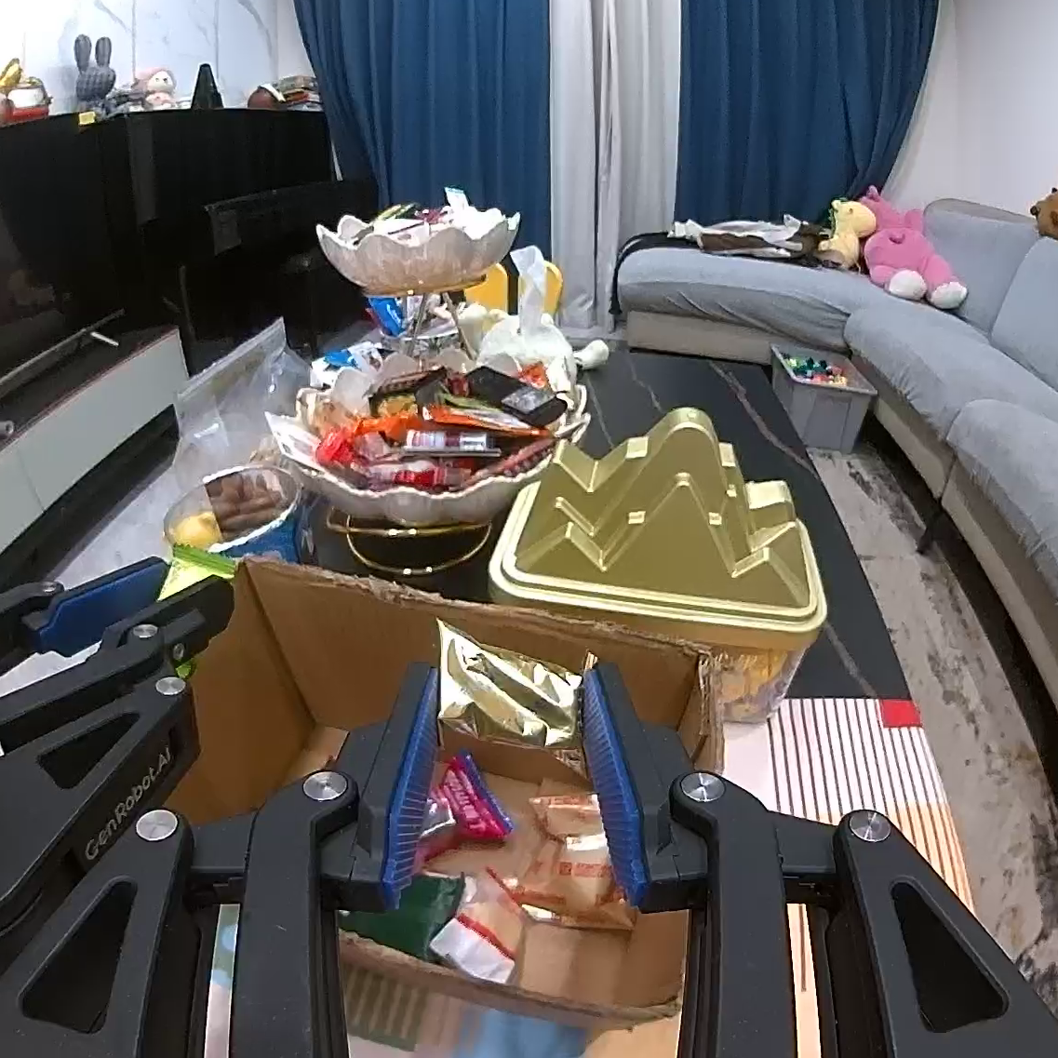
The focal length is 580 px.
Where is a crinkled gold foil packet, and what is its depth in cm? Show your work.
Pixel: (509, 691)
Edges: (488, 737), (521, 654)
Apparent span = √((521 − 488)² + (737 − 654)²) = 89 px
Real span ≈ 2.1 cm
Depth = focal length × real span / apparent span = 580 × 2.1 / 89 = 13.7 cm
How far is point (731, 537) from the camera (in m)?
0.309
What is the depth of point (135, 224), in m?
1.275
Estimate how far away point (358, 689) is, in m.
0.311
